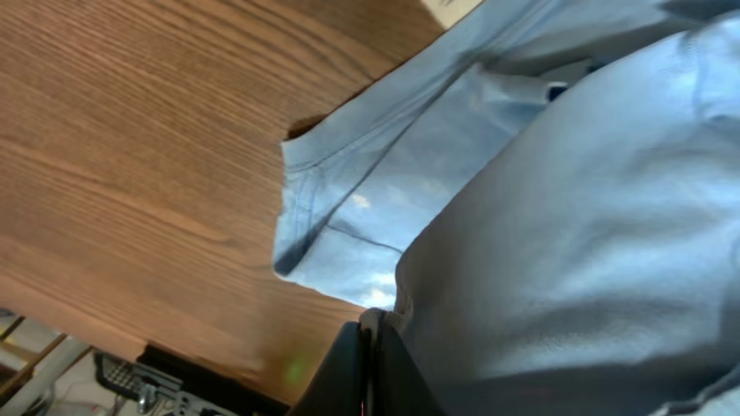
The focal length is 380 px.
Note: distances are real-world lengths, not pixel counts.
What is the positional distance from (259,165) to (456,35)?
0.430ft

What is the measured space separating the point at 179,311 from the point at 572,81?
347 mm

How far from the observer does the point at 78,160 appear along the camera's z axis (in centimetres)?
25.6

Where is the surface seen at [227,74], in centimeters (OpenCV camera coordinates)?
(-7.5, -7.0, 19.6)

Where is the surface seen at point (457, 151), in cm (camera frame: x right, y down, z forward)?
(4.3, -2.9, 19.0)

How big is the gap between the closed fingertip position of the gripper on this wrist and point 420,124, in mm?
122

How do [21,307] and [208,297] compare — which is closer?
[208,297]

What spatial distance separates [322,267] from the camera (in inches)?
10.18

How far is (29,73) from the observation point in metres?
0.222

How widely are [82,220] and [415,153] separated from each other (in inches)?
10.65

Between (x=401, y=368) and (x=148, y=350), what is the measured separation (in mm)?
414

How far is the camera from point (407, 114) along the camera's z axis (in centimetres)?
18.7

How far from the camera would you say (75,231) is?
0.996ft

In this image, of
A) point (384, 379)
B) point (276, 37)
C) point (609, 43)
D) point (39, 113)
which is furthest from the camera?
point (39, 113)

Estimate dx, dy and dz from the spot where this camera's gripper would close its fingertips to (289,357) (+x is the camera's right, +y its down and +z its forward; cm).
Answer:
(-7.4, 10.3, 24.8)

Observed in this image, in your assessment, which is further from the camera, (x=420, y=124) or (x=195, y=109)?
(x=195, y=109)

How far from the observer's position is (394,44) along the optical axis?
6.69 inches

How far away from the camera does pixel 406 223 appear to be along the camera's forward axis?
0.225 metres

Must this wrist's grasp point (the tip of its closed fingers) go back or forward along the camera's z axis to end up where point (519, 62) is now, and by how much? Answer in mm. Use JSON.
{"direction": "forward", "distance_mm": 57}

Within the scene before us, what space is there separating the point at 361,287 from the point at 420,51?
0.161 metres

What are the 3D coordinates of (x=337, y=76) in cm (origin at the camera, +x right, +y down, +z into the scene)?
(-1.7, -6.5, 18.4)

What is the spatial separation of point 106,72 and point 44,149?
0.097 m

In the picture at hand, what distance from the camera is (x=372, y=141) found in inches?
7.83

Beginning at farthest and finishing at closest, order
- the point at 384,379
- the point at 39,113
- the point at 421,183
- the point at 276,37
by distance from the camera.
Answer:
1. the point at 39,113
2. the point at 421,183
3. the point at 276,37
4. the point at 384,379

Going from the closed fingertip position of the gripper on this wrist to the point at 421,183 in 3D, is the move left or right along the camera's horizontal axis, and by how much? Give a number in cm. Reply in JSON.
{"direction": "right", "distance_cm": 2.8}

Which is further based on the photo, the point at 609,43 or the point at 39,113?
the point at 39,113

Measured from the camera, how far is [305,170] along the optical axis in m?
0.218
